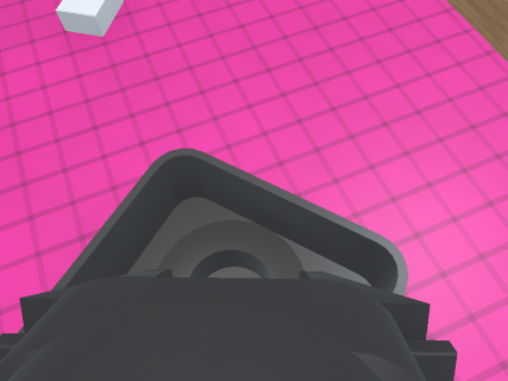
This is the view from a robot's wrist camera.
Q1. What's the additional depth of point (x=243, y=110) compared with point (x=212, y=221)? Answer in a sentence.
A1. Point (x=243, y=110) is 1.4 inches farther back.

Q2. What's the additional depth of the block located at (x=90, y=5) compared with point (x=262, y=155)? Answer in a sentence.
A2. The block located at (x=90, y=5) is 1.4 inches farther back.

Q3. What's the additional depth of point (x=269, y=46) compared with point (x=151, y=169)? Answer in a sentence.
A3. Point (x=269, y=46) is 3.3 inches farther back.

Q4. What depth does the camera see point (x=245, y=119) at? Tell me briefly.
A4. Depth: 8.8 inches.

Q5. Distance of point (x=438, y=195) from the lens? Answer in a sentence.
A5. Point (x=438, y=195) sits about 7.8 inches away.

Q6. Distance, the block located at (x=90, y=5) to point (x=245, y=119)? Tell me briefly.
A6. Somewhere around 4.5 inches.

Q7. Compute the norm of the vector from point (x=269, y=46) to point (x=262, y=155). Answer in a sentence.
A7. My estimate is 2.9 inches.

Q8. Give an estimate of the distance between point (x=212, y=221) and point (x=151, y=169). Tell me briefly.
A8. About 1.6 inches, straight-line.

